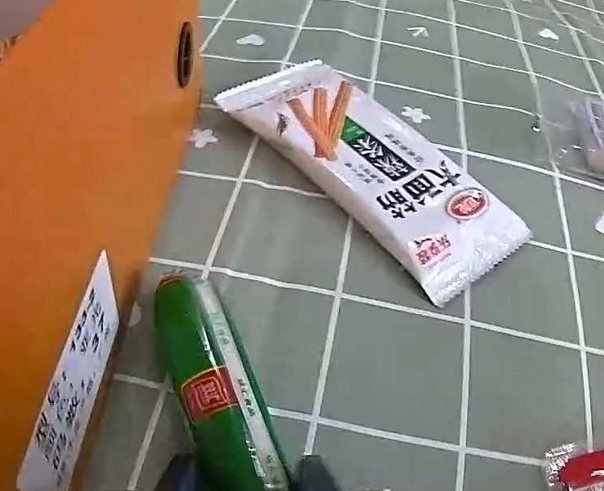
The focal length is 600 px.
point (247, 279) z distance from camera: 21.4 centimeters
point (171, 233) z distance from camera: 22.6 centimeters
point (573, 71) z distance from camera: 35.8 centimeters
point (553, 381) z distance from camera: 19.7 centimeters
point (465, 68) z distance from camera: 33.8 centimeters
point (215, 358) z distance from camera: 15.1 centimeters
